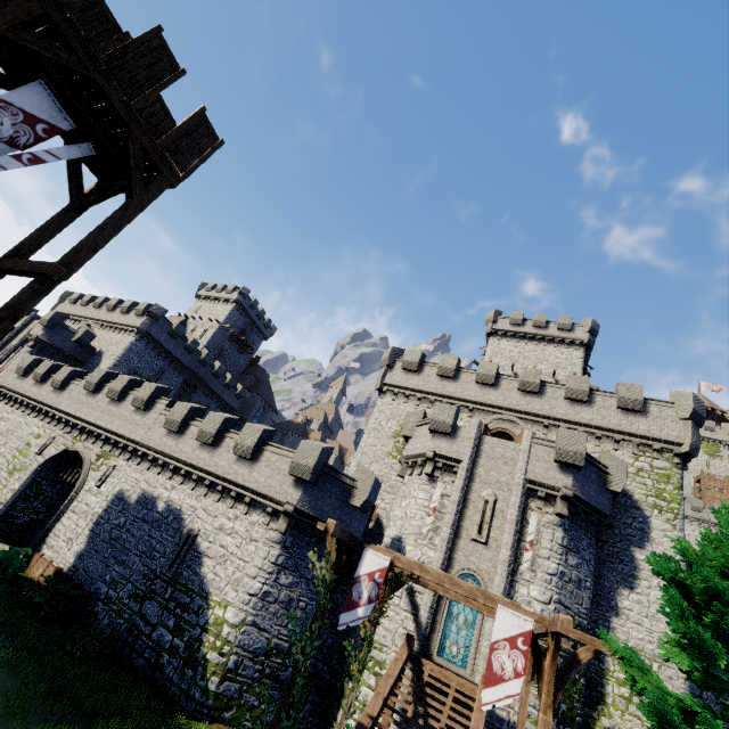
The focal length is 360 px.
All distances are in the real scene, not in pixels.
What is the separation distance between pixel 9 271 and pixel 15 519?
24.7 meters

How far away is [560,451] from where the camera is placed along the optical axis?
19.3 metres

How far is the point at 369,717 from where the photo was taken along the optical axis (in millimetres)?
11172

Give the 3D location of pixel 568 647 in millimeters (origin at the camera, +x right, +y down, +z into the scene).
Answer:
(7283, 10083, 12984)

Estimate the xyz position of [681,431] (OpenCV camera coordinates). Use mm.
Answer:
(19079, 4008, 21922)

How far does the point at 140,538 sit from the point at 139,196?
18146 millimetres

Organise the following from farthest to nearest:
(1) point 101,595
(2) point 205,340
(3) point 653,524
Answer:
(2) point 205,340
(3) point 653,524
(1) point 101,595

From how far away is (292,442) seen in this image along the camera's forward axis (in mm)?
68500

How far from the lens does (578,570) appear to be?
58.9ft

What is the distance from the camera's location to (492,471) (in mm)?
20625

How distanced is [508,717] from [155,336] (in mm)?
45808

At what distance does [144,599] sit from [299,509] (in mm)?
8619

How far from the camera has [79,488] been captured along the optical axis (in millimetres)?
22766

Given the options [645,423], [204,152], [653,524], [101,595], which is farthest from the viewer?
[645,423]

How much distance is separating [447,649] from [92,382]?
28926 millimetres

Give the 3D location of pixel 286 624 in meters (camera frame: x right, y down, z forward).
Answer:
(-3.58, 11.95, 16.73)

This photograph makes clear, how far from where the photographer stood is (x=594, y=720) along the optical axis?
52.7 ft

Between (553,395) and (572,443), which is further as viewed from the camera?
(553,395)

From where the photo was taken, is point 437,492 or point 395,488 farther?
point 395,488

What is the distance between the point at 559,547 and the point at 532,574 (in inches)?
76.9

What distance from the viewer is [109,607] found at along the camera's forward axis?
18.0 metres

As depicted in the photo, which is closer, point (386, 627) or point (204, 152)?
point (204, 152)

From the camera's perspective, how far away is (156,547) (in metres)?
19.2
